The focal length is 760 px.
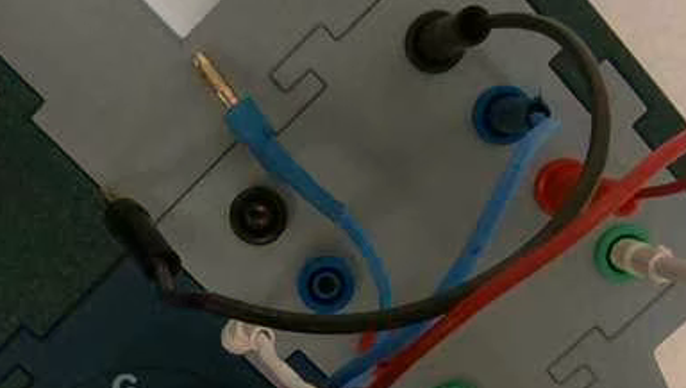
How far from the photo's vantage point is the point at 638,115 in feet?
0.610

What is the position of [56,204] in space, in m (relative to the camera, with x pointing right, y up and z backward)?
(-0.067, -0.002, -0.172)

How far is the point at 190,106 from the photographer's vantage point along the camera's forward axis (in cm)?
17.4

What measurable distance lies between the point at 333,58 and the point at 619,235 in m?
0.080

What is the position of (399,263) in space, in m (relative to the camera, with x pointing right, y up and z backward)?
(0.013, -0.017, -0.183)

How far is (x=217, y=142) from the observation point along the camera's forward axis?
0.176 meters

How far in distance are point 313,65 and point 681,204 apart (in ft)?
0.309

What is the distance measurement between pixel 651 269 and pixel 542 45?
0.056 m

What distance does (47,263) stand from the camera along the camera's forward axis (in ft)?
0.568

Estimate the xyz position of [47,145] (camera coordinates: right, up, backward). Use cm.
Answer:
(-6.8, 1.1, -17.1)

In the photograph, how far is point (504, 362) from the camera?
18.8cm

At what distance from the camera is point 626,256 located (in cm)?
18.1

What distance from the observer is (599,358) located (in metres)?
0.191

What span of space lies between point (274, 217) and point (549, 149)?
0.066m

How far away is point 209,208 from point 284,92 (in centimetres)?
3.2

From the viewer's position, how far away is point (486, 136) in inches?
7.10

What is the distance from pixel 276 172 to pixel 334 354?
4.7 cm

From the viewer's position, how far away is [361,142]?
0.587 feet
